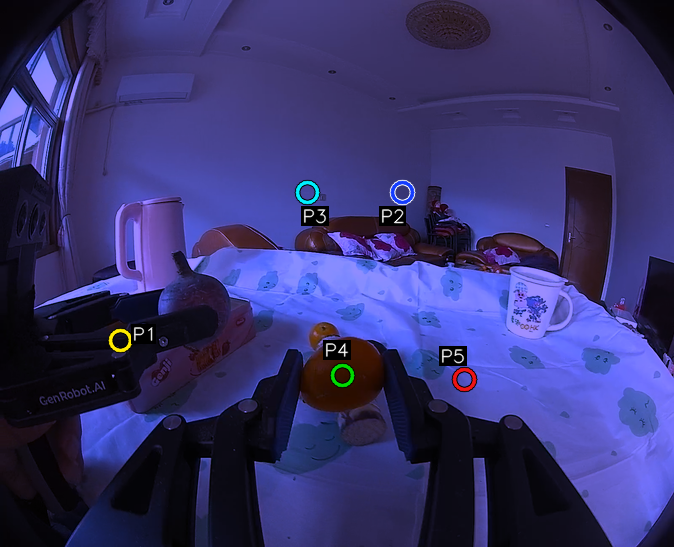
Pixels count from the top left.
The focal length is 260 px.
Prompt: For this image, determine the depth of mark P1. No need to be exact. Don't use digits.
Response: Eight centimetres

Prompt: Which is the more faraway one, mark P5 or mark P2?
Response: Mark P2

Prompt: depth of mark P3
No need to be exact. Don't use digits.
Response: Two hundred ninety-four centimetres

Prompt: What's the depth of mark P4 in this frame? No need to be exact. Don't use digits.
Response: Ten centimetres

